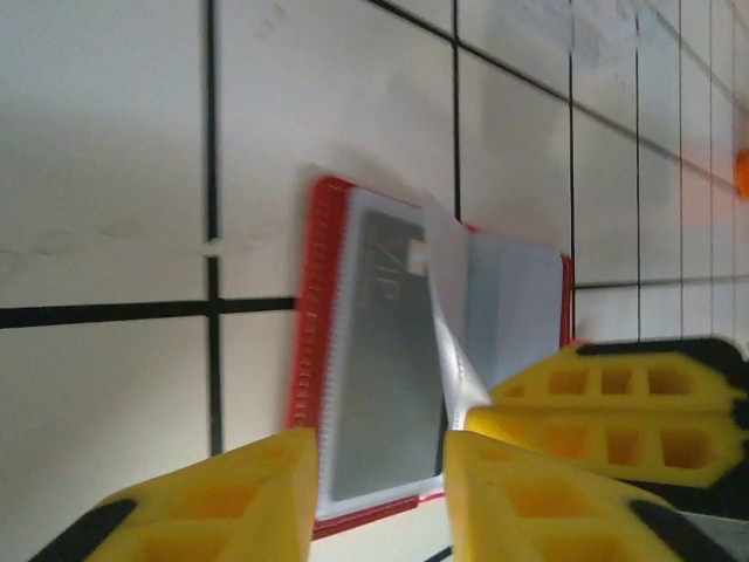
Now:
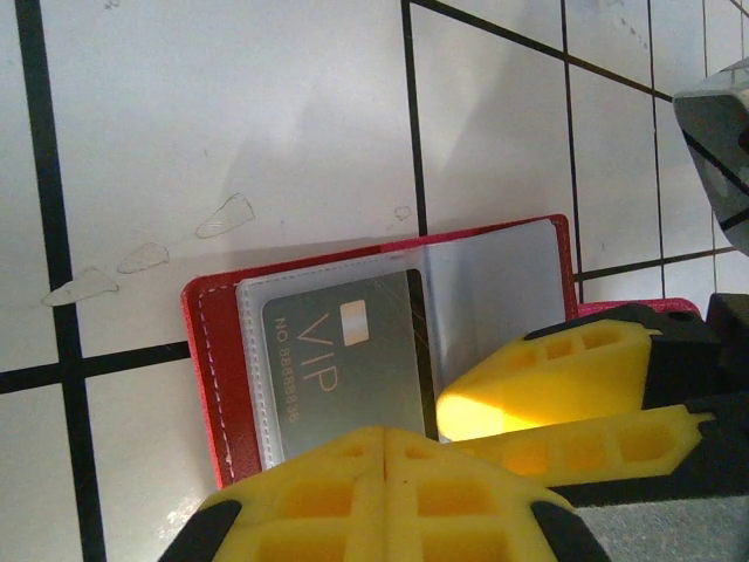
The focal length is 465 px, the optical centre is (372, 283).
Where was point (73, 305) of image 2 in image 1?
[217, 257]
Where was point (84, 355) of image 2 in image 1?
[221, 296]
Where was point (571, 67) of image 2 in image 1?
[574, 109]
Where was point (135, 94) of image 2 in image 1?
[269, 100]
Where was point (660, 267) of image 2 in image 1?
[637, 289]
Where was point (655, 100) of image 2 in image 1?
[639, 145]
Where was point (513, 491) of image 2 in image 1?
on the gripper
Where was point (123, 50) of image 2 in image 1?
[264, 66]
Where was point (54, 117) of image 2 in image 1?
[217, 112]
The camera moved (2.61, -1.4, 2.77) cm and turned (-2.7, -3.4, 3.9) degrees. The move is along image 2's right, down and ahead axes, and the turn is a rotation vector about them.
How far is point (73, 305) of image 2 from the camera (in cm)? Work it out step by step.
Same point in image 1: (217, 257)
Lens distortion: small
With the camera's turn undone = (217, 257) rotated by (2.7, 3.4, -3.9) degrees = (245, 245)
Disparity in x = 245 - 73 = 172 px
Pixels from centre = 245 - 372 = -127 px
Depth = (focal length · move right - pixels from centre · move ahead) / disparity = (465 · 2.61 - (-127) · 2.77) / 172 = (1213.65 - (-351.79)) / 172 = 1565.44 / 172 = 9.1 cm
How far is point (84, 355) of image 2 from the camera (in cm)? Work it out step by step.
Same point in image 1: (221, 296)
Lens distortion: small
With the camera's turn undone = (221, 296) rotated by (2.7, 3.4, -3.9) degrees = (252, 283)
Disparity in x = 252 - 84 = 168 px
Pixels from centre = 252 - 372 = -120 px
Depth = (focal length · move right - pixels from centre · move ahead) / disparity = (465 · 2.61 - (-120) · 2.77) / 168 = (1213.65 - (-332.4)) / 168 = 1546.05 / 168 = 9.2 cm
